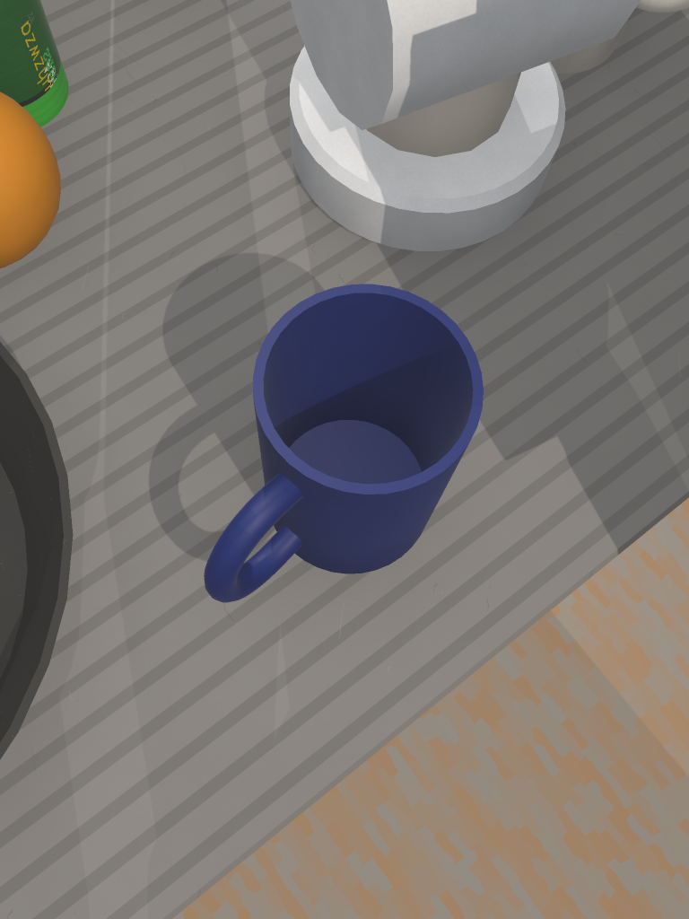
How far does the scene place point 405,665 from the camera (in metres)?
0.306

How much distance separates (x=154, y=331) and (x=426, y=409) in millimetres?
128

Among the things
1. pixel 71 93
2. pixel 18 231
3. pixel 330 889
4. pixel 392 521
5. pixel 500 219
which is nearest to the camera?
pixel 392 521

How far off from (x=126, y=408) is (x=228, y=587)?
119 mm

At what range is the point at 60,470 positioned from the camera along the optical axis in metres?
0.278

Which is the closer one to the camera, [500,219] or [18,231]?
[18,231]

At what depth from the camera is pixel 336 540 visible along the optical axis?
10.68 inches

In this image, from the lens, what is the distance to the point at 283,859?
91.3cm

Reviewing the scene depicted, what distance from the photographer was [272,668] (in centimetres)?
30.3

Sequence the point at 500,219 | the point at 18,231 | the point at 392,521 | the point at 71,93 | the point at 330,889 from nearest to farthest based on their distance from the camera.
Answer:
1. the point at 392,521
2. the point at 18,231
3. the point at 500,219
4. the point at 71,93
5. the point at 330,889

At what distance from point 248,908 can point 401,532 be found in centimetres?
78.5

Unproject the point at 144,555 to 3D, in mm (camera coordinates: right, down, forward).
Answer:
(-76, 37, 315)

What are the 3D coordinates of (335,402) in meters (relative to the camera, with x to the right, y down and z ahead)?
(-0.004, -0.022, 0.316)

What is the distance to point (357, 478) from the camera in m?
0.325

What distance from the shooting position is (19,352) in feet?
1.120

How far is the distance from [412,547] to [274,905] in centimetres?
73.8

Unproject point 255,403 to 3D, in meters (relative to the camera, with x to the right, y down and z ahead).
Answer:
(-0.025, -0.016, 0.230)

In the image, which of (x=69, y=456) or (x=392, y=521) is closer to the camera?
(x=392, y=521)

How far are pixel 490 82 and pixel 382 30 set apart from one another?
5.6 centimetres

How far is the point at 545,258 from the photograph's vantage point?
37.0 cm

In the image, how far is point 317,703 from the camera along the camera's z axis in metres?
0.300

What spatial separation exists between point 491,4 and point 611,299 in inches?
5.66

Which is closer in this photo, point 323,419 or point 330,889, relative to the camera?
point 323,419
